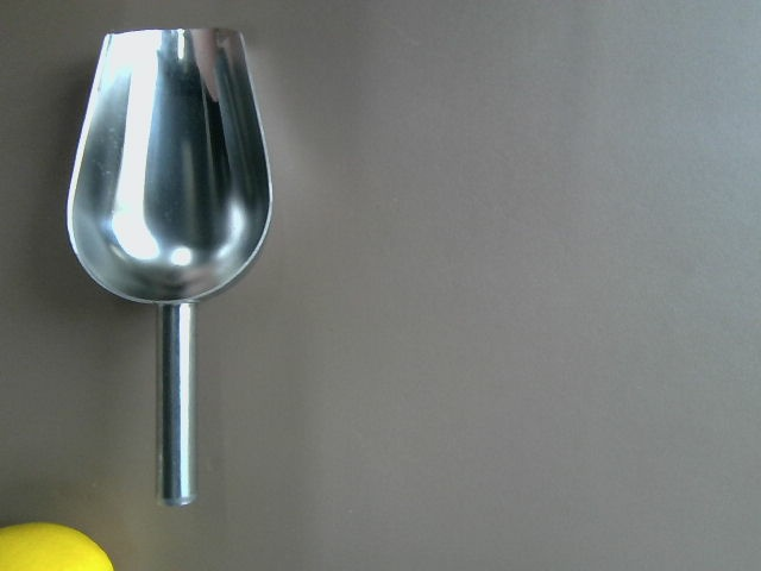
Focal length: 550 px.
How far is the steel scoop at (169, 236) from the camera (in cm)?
27.1
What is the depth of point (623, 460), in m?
0.31
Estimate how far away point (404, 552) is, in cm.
31.3
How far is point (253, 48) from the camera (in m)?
0.29
